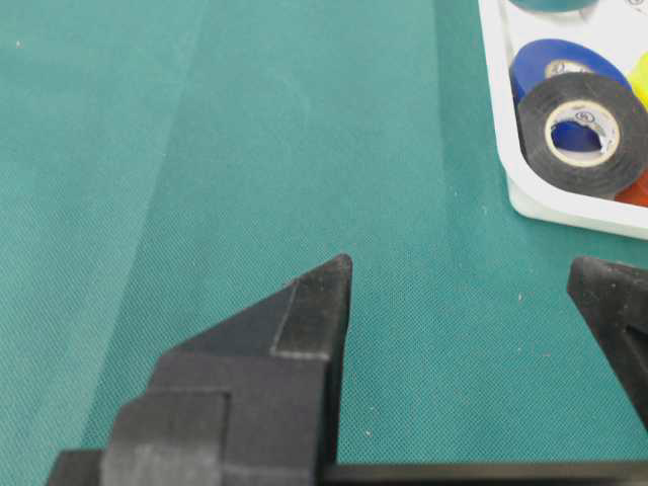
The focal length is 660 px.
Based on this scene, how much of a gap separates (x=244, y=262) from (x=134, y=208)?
0.056 metres

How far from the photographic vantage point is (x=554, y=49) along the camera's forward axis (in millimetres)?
393

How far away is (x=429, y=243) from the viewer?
1.055 feet

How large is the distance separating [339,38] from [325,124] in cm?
7.1

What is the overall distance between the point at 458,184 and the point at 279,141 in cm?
9.6

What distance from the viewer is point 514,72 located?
0.377 meters

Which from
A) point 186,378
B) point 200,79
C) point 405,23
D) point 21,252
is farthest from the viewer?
point 405,23

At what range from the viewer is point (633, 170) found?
1.082 feet

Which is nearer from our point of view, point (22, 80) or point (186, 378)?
point (186, 378)

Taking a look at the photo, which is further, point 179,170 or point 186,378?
point 179,170

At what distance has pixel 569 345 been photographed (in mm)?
306

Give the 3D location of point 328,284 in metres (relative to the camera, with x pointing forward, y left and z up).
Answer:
(0.133, -0.002, -0.006)

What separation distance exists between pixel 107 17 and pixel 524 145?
0.773 ft

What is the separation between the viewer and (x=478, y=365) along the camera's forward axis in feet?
0.952

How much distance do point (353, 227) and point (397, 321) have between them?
52 millimetres

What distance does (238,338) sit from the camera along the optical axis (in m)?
0.105

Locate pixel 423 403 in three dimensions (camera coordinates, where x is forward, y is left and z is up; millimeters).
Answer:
(274, -43, -63)

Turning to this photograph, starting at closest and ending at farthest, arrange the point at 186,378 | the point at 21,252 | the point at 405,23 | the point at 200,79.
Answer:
the point at 186,378 < the point at 21,252 < the point at 200,79 < the point at 405,23

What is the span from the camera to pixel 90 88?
1.091 ft

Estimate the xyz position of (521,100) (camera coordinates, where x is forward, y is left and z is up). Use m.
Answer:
(0.347, -0.106, 0.080)

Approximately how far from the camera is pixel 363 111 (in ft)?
1.190

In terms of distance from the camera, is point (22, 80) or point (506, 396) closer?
point (506, 396)

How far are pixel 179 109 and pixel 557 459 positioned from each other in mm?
241
